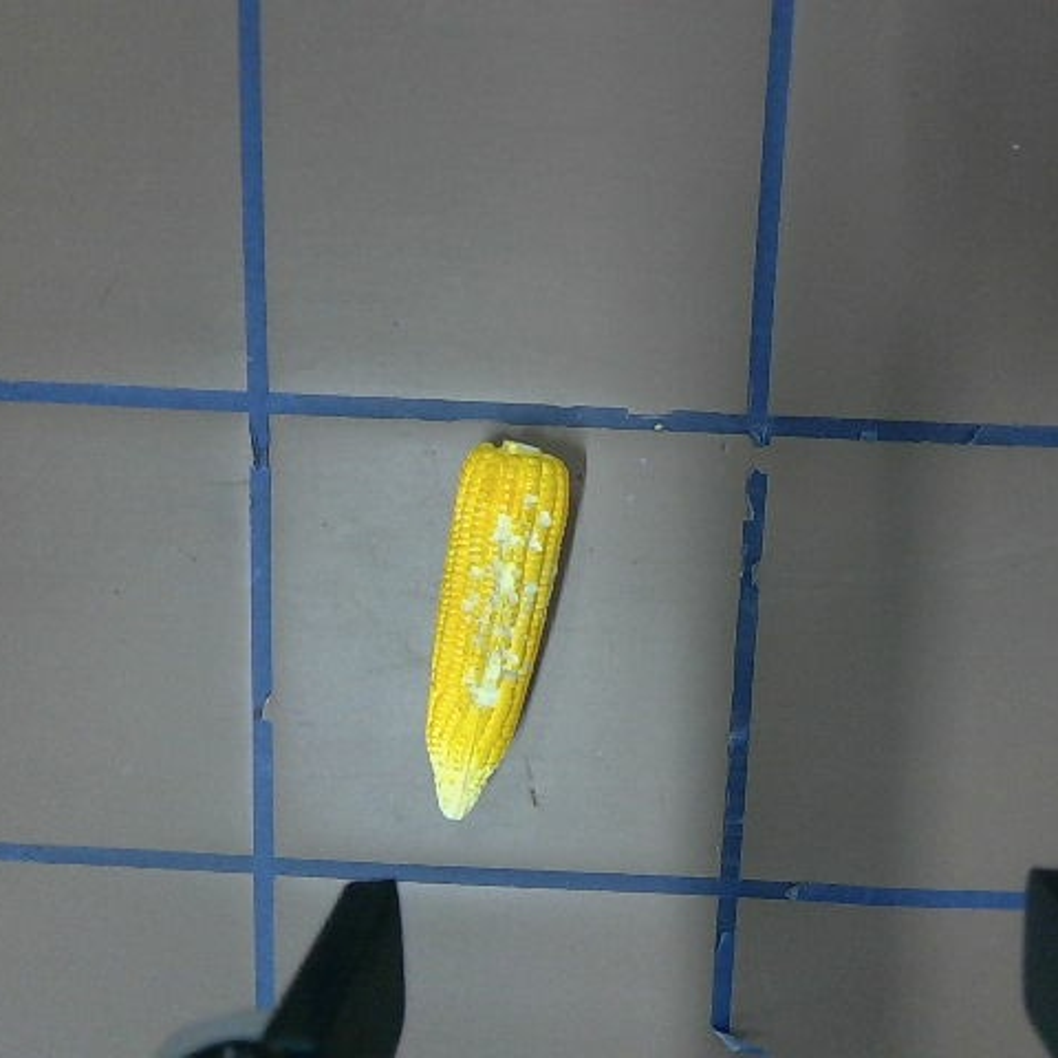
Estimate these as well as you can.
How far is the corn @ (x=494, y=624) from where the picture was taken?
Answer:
45.9 centimetres.
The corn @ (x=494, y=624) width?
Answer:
4.9 centimetres.
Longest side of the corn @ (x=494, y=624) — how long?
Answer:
18.2 centimetres.
